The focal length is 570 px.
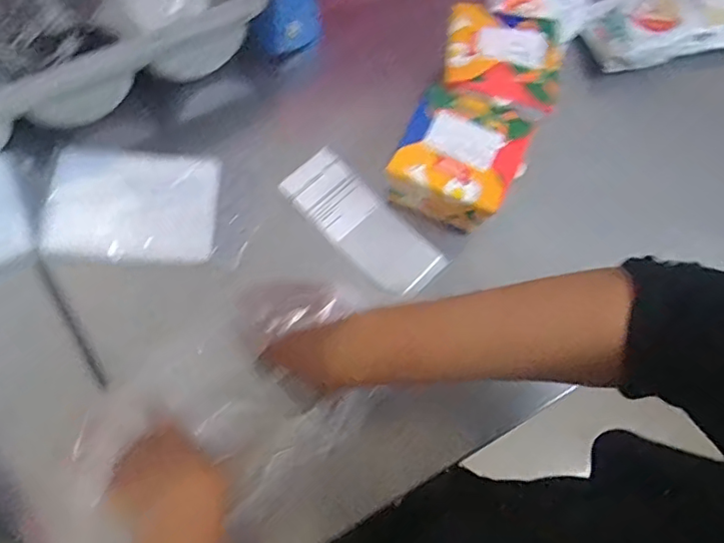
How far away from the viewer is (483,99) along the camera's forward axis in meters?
0.51

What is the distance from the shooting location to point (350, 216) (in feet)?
1.76

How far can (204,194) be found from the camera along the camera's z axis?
0.52 meters

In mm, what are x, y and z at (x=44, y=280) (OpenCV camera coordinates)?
(-279, 7, 482)

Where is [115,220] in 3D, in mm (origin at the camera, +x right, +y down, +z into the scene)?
(-225, -46, 506)

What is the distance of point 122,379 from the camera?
1.562ft

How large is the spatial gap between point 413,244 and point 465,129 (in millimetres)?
112

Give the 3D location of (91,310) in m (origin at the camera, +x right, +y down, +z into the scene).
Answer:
(-0.237, 0.034, 0.484)

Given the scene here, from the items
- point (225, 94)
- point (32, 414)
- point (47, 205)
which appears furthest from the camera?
point (225, 94)

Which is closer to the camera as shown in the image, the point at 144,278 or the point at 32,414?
the point at 32,414

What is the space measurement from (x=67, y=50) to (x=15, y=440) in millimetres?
336

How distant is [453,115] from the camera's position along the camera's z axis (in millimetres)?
500

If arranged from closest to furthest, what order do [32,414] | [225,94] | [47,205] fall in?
[32,414] → [47,205] → [225,94]

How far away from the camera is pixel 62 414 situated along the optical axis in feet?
1.49

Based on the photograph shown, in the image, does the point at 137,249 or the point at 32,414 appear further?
the point at 137,249

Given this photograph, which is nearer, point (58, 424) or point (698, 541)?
point (58, 424)

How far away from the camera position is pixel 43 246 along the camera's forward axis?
48.8 centimetres

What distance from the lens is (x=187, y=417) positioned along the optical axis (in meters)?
0.48

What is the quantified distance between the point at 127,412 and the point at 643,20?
0.62 metres

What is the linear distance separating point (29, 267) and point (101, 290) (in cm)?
6.5

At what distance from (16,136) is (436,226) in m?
0.40

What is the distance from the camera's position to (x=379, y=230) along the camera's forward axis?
53.9cm

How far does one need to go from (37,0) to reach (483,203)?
0.43 metres
